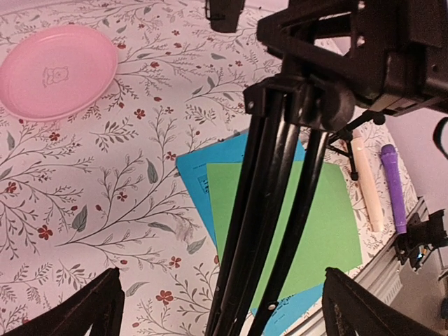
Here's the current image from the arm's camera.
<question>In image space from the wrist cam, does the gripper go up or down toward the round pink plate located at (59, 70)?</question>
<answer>Up</answer>
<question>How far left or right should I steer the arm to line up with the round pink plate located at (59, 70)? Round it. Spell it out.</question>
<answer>Twenty-five centimetres left</answer>
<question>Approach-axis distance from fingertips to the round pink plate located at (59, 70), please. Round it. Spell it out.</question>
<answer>Twenty-seven centimetres</answer>
